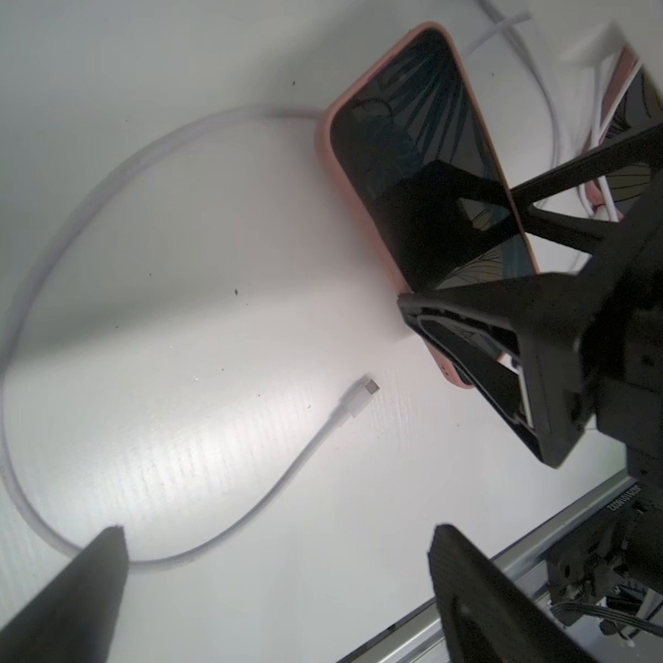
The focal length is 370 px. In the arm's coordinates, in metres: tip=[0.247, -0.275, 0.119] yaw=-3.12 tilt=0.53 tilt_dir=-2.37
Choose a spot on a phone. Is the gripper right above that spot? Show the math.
Phone: at (419, 161)
Where the gripper would land: (198, 412)
Error right in the image: about 0.096 m
Error up in the image: about 0.114 m
Image right, in the arm's axes = (cos(yaw), sin(yaw)) = (cos(-3.12), sin(-3.12)) = (-1.000, -0.022)
Image up, in the arm's axes = (-sin(yaw), cos(yaw)) = (0.022, -1.000)
Move = error right * image right + error up * image up = 0.096 * (-1.000, -0.022) + 0.114 * (0.022, -1.000) = (-0.093, -0.116) m
New position = tip + move = (0.247, -0.275) + (-0.093, -0.116) = (0.154, -0.391) m
Length of the move = sqrt((-0.093)^2 + (-0.116)^2) = 0.149 m
Lined up (within 0.02 m)? 0.149 >= 0.02, so no
